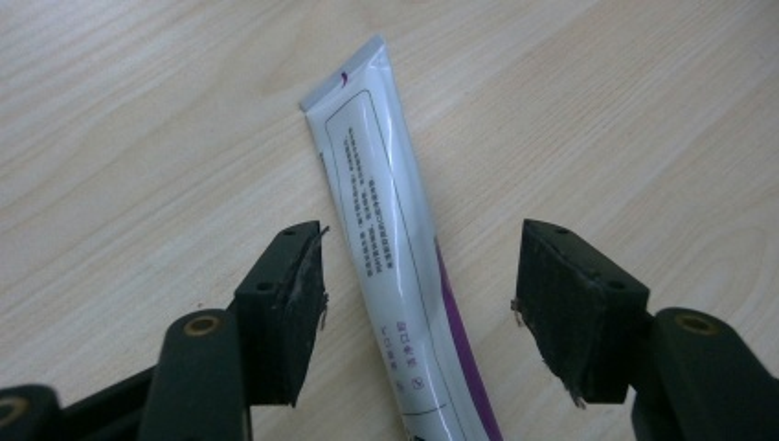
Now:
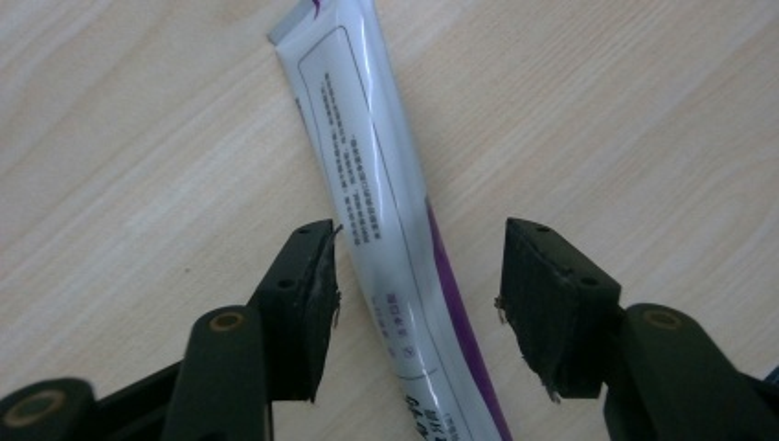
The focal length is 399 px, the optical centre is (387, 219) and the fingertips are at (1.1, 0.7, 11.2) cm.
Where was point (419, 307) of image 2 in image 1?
[429, 337]
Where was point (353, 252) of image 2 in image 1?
[365, 284]
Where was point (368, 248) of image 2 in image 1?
[380, 278]
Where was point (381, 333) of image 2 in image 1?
[389, 366]
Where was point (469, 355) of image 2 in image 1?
[475, 394]
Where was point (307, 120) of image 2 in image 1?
[329, 170]
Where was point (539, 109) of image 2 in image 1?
[534, 174]
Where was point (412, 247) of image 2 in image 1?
[421, 275]
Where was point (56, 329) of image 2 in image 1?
[56, 360]
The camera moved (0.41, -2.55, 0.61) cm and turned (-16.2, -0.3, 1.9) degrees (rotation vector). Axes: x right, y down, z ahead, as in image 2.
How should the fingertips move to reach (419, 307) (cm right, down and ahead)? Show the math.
Same point in image 1: (429, 337)
Lens distortion: small
Corrected for the turn = (429, 337) rotated by (16.2, 0.3, -1.9) degrees = (431, 220)
Disparity in y = 220 - 307 = -87 px
Pixels from centre = 220 - 219 = 1 px
Depth = (focal length * move down - pixels from centre * move ahead) / disparity = (399 * (-2.55) - 1 * 0.61) / (-87) = (-1017.45 - 0.61) / (-87) = -1018.06 / (-87) = 11.7 cm
Right of the camera = (x - centre x) * depth / focal length = (419 - 387) * 11.7 / 399 = 0.9 cm
Down from the camera = (y - centre y) * depth / focal length = (307 - 219) * 11.7 / 399 = 2.6 cm
From the fingertips = (right, down, depth) - fingertips = (0.9, 2.6, 11.7) - (1.1, 0.7, 11.2) = (-0.2, 1.9, 0.5) cm
Would the fingertips close on that exact spot? no
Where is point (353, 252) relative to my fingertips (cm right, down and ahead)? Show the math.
Same point in image 1: (365, 284)
Lens distortion: small
Corrected for the turn = (365, 284) rotated by (16.2, 0.3, -1.9) degrees = (368, 171)
Disparity in y = 171 - 252 = -81 px
Pixels from centre = 171 - 219 = -48 px
Depth = (focal length * move down - pixels from centre * move ahead) / disparity = (399 * (-2.55) - (-48) * 0.61) / (-81) = (-1017.45 - (-29.28)) / (-81) = -988.17 / (-81) = 12.2 cm
Right of the camera = (x - centre x) * depth / focal length = (353 - 387) * 12.2 / 399 = -1.0 cm
Down from the camera = (y - centre y) * depth / focal length = (252 - 219) * 12.2 / 399 = 1.0 cm
From the fingertips = (right, down, depth) - fingertips = (-1.0, 1.0, 12.2) - (1.1, 0.7, 11.2) = (-2.1, 0.3, 1.0) cm
Would the fingertips close on that exact spot? maybe
